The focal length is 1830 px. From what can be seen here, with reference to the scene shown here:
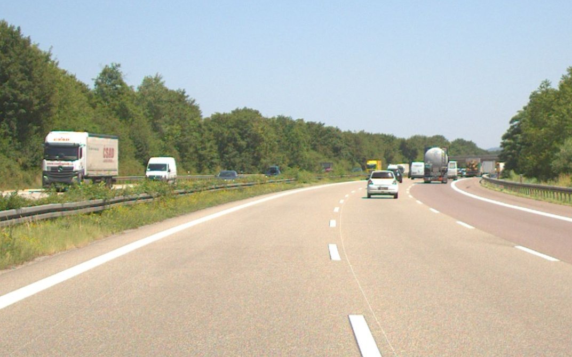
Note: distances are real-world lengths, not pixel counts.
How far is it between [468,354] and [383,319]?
3.56m

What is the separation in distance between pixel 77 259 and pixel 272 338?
14.0 meters

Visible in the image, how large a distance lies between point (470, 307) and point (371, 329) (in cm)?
310

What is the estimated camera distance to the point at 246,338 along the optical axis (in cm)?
1670

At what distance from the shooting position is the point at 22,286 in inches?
935

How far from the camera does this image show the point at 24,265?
1125 inches

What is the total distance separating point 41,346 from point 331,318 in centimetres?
410

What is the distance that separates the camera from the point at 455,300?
2159 cm

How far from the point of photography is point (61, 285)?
78.0 feet

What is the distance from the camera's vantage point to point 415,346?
16048 mm

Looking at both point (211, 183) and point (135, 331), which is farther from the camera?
point (211, 183)

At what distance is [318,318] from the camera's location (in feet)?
61.9

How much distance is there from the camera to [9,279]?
25.1m

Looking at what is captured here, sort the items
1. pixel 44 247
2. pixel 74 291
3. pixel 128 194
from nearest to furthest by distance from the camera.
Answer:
pixel 74 291 < pixel 44 247 < pixel 128 194

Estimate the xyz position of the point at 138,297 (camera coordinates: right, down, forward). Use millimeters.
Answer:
(-1756, 1408, 21861)

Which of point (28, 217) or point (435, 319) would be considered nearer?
point (435, 319)

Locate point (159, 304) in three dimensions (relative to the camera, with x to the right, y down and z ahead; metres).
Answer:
(-1.44, 1.42, 20.82)

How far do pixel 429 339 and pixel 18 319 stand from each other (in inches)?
173

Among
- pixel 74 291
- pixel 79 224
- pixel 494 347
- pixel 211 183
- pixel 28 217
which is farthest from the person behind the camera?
pixel 211 183

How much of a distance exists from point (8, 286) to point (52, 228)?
10559mm

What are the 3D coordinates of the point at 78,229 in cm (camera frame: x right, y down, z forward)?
(-437, 106, 3867)

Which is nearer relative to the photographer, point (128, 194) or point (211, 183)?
point (128, 194)

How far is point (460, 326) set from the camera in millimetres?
18183
